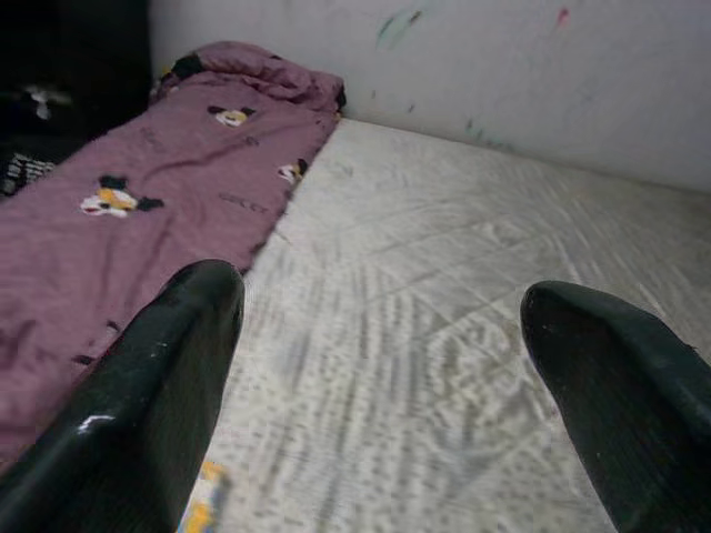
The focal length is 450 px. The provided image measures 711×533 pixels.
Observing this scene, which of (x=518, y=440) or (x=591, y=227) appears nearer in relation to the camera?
(x=518, y=440)

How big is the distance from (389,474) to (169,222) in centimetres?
52.0

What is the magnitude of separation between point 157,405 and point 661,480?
2.70 inches

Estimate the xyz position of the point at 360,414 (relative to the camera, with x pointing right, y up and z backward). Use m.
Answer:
(0.002, -0.173, -0.530)

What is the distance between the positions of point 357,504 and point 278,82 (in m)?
1.121

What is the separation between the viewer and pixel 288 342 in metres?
0.601

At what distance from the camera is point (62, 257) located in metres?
0.626

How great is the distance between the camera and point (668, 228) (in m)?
1.149

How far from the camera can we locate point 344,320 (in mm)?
654

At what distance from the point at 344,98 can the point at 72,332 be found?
3.336ft

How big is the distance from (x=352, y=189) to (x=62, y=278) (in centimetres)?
57.6

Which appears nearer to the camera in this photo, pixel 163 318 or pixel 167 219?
pixel 163 318

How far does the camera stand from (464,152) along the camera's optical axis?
1301 millimetres

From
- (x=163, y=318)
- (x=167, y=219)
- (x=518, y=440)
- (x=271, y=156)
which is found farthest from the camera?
(x=271, y=156)

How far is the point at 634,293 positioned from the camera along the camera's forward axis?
33.84 inches

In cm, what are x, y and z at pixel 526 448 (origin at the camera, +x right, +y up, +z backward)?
(19.7, -21.3, -53.2)

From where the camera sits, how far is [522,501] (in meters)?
0.477

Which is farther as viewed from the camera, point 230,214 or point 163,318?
point 230,214

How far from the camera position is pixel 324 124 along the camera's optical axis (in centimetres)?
119.1

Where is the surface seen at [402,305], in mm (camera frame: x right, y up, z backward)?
(68, -60, -702)

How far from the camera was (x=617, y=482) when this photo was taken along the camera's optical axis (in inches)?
2.78

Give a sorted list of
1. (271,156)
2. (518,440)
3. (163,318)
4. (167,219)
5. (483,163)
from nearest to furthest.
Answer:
(163,318) < (518,440) < (167,219) < (271,156) < (483,163)

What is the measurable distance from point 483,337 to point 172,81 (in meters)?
1.099
